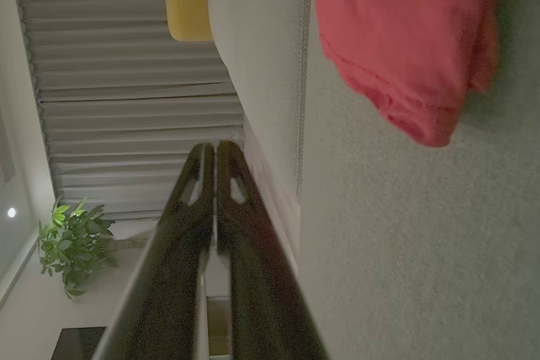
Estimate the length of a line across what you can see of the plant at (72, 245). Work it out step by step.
Actual span: about 67.5 cm
Edge pixels: (42, 272), (103, 218)
Apparent span = sqrt((103 - 42)^2 + (272 - 218)^2) = 81 px
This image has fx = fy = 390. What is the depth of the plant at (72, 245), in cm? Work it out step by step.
Distance = focal length * actual span / apparent span = 390 * 67.5 / 81 = 325.0 cm
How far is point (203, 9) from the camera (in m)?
2.800
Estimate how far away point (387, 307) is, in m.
0.230
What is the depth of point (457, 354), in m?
0.172
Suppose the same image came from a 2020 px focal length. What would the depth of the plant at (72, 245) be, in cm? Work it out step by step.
Distance = focal length * actual span / apparent span = 2020 * 67.5 / 81 = 1683.3 cm
